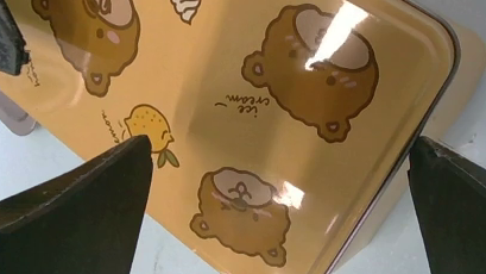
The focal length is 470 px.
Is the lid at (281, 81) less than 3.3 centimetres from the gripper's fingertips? yes
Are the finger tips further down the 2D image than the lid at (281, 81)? yes
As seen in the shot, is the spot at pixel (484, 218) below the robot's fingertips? yes
